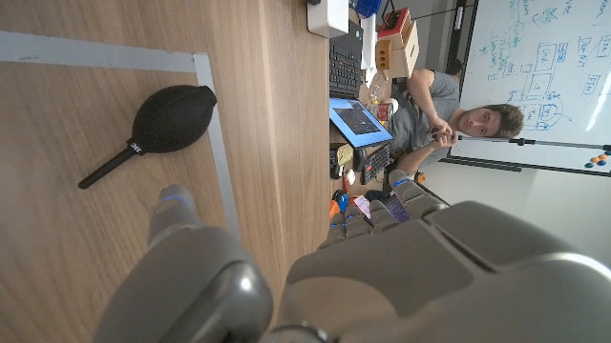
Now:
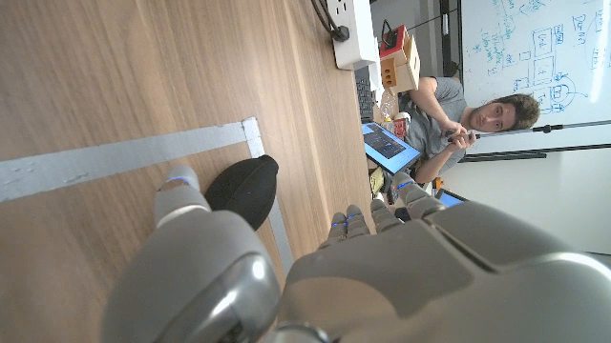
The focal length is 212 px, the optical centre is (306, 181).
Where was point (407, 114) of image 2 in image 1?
[394, 101]
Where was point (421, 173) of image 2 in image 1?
[402, 164]
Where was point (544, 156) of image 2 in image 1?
[519, 170]
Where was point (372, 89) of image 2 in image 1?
[363, 67]
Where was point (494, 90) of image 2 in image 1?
[489, 96]
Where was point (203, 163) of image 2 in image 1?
[148, 79]
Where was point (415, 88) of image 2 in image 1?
[408, 76]
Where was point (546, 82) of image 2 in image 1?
[539, 99]
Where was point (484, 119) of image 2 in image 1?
[471, 122]
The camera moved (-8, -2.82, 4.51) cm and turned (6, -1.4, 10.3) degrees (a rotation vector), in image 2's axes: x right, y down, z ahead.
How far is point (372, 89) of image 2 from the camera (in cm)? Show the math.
In image 1: (363, 67)
Lens distortion: small, but non-square pixels can throw off triangulation
Depth by eye: about 78.8 cm
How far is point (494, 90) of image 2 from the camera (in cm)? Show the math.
In image 1: (489, 96)
Lens distortion: small, but non-square pixels can throw off triangulation
Depth by eye: about 138.9 cm
